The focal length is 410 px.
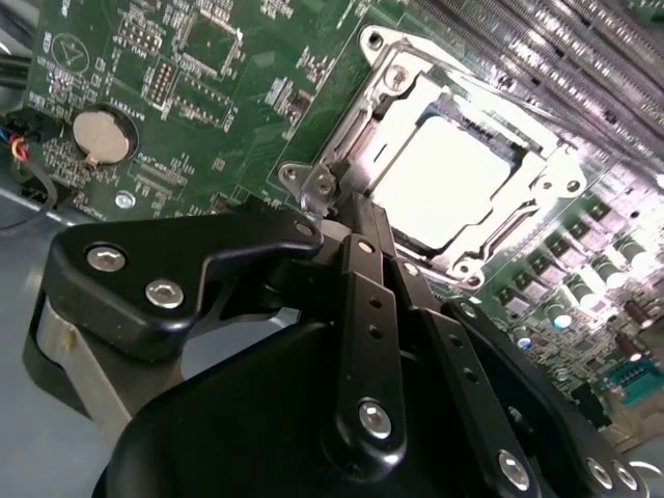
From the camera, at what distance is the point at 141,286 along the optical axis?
0.232ft

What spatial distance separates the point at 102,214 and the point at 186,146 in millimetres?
51

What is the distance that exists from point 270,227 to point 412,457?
0.204ft

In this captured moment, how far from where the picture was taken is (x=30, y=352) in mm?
79

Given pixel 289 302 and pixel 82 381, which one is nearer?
pixel 82 381

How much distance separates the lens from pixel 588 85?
0.136m

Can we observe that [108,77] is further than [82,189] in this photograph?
No

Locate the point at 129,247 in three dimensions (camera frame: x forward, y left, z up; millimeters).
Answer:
(77, 38, 0)

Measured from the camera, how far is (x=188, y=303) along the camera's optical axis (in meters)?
0.073

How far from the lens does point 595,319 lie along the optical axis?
195mm

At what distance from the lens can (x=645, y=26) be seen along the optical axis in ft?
0.415

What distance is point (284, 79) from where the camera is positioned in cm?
14.1

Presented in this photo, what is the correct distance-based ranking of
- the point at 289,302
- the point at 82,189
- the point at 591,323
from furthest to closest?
the point at 591,323 → the point at 82,189 → the point at 289,302

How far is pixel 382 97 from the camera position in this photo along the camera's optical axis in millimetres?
139

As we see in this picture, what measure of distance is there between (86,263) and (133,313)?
0.013 meters

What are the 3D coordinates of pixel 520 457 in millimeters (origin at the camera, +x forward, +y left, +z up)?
(68, -32, -35)

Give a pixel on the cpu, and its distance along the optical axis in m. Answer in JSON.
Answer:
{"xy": [457, 176], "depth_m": 0.149}

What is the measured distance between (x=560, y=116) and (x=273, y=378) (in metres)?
0.134
